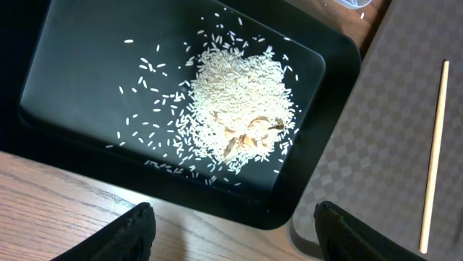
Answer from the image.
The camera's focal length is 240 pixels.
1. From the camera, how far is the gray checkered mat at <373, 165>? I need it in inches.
10.6
